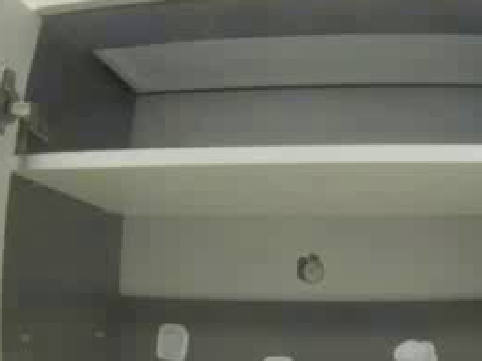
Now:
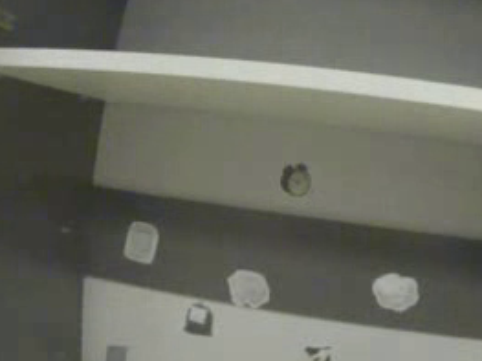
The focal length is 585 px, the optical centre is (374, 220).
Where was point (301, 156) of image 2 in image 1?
[311, 247]
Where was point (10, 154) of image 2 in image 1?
[49, 261]
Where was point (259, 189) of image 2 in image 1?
[276, 282]
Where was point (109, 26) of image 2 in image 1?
[120, 142]
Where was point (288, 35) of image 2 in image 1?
[284, 138]
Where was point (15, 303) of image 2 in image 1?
out of view
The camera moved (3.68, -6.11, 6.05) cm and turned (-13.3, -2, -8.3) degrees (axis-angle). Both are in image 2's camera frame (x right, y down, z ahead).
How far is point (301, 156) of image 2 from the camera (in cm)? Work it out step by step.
Match in image 1: (311, 247)
Lens distortion: too large to triangulate
Depth by eye ≈ 63.8 cm
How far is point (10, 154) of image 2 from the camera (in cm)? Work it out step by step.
Match in image 1: (49, 261)
Lens distortion: too large to triangulate
Depth by eye ≈ 46.2 cm
